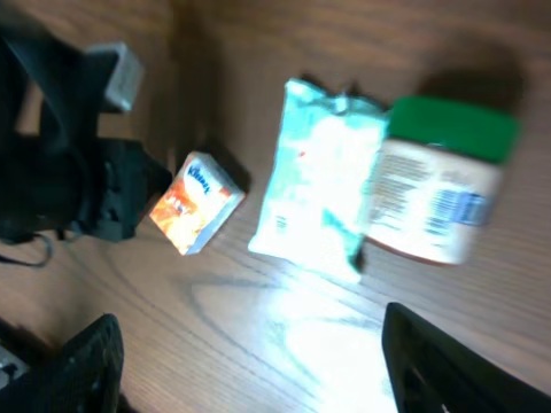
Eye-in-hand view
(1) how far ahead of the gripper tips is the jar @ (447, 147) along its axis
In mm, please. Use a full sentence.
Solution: Ignoring sideways offset, the jar @ (447, 147) is ahead of the fingertips along the gripper's axis by 110mm.
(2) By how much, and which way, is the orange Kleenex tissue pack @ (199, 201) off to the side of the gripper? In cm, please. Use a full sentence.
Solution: With respect to the gripper tips, the lateral displacement of the orange Kleenex tissue pack @ (199, 201) is 3.7cm to the left.
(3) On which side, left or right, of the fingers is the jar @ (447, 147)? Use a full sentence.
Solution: To line up with the jar @ (447, 147), the gripper must shift right.
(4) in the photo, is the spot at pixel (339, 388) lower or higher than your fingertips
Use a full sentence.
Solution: In the photo, the spot at pixel (339, 388) appears lower than the fingertips.
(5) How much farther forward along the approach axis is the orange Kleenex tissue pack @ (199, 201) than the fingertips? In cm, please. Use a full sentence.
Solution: Looking down the gripper's axis, the fingertips are behind the orange Kleenex tissue pack @ (199, 201) by 20.4cm.
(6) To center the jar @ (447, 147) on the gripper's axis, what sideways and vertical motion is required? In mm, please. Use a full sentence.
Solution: The in-plane displacement from the gripper axis to the jar @ (447, 147) amounts to 102mm to the right and 20mm up.
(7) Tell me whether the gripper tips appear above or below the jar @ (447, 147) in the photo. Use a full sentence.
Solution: The gripper tips appear below the jar @ (447, 147) in the photo.
